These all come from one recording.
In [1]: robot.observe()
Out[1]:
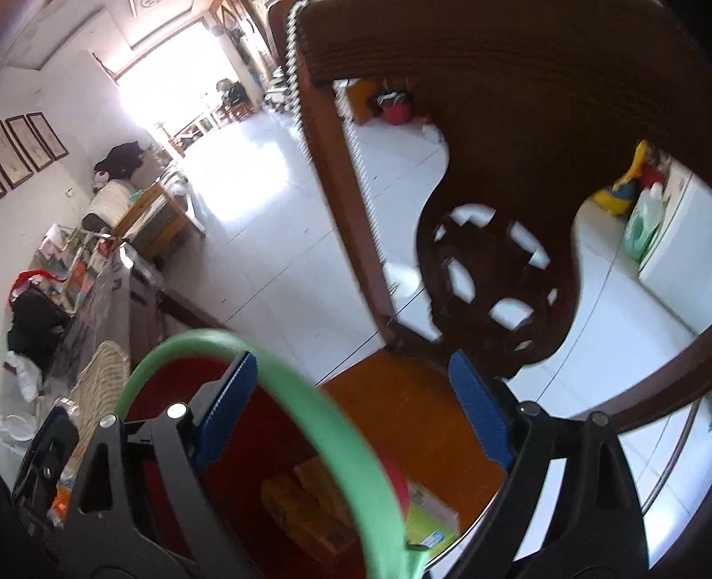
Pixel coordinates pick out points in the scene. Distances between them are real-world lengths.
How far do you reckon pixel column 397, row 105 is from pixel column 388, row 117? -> 0.15 m.
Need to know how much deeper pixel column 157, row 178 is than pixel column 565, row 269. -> 2.19 m.
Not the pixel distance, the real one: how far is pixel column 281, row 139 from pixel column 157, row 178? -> 1.49 m.
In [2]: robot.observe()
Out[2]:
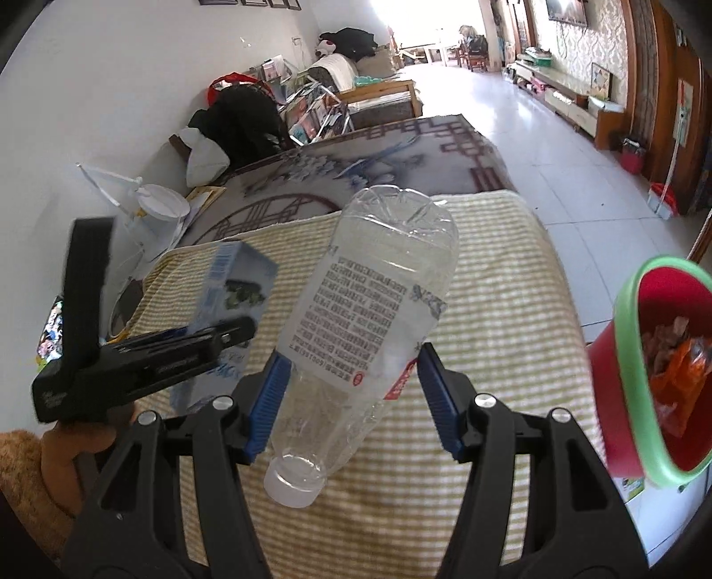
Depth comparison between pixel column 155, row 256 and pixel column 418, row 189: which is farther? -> Pixel column 155, row 256.
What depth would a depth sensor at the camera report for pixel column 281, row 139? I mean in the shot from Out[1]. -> 2.46 m.
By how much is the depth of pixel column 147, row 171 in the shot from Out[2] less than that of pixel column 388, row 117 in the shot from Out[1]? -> 1.17 m.
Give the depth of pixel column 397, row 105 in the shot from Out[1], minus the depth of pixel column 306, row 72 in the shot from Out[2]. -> 0.23 m.
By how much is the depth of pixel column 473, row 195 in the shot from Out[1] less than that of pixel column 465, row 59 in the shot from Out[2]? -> 3.04 m.
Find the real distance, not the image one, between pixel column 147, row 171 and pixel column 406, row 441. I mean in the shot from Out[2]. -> 0.94 m.
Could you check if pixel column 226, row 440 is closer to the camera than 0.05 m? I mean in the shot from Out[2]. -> No.
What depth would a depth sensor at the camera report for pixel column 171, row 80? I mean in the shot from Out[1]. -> 2.97 m.
